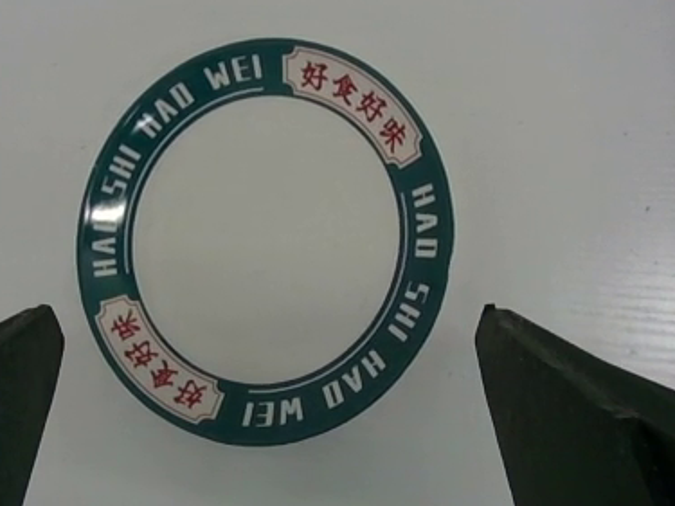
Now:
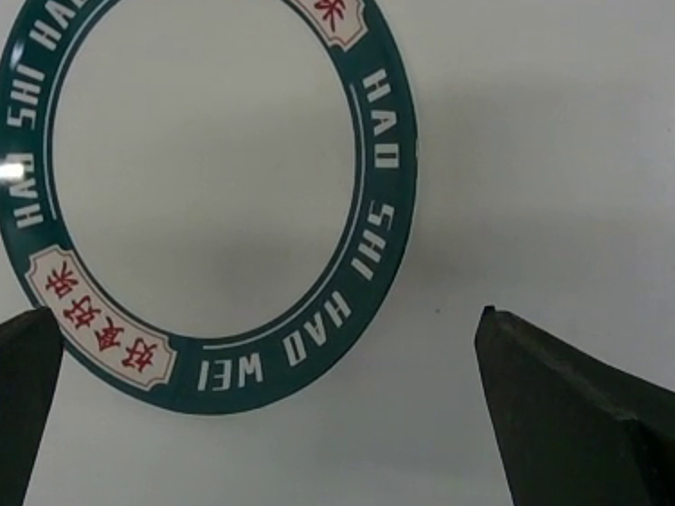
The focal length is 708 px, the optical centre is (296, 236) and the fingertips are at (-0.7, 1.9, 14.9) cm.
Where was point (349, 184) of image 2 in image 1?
[392, 266]
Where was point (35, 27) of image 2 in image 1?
[141, 118]
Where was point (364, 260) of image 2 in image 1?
[400, 326]
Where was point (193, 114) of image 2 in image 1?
[267, 201]
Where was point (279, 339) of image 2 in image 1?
[319, 387]
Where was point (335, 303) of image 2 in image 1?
[372, 359]
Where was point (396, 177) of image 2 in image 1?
[433, 264]
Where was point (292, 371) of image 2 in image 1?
[330, 412]
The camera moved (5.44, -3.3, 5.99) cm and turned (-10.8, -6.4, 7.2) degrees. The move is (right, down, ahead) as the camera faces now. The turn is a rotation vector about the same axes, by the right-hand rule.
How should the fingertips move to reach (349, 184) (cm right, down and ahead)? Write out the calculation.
In image 1: (392, 266)
Lens distortion: small
With the camera's turn undone = (392, 266) rotated by (10.8, 6.4, -7.2) degrees = (470, 113)
Shift in x = 470 - 349 = 121 px
Pixels from centre = 470 - 296 = 174 px
Depth = (focal length · move right - pixels from centre · move ahead) / shift = (708 · 5.44 - 174 · 5.99) / 121 = (3851.52 - 1042.26) / 121 = 2809.26 / 121 = 23.2 cm
Right of the camera = (x - centre x) · depth / focal length = (349 - 296) · 23.2 / 708 = 1.7 cm
Down from the camera = (y - centre y) · depth / focal length = (184 - 236) · 23.2 / 708 = -1.7 cm
Offset = (right, down, depth) - fingertips = (1.7, -1.7, 23.2) - (-0.7, 1.9, 14.9) = (2.4, -3.6, 8.3) cm
Between the fingers? no
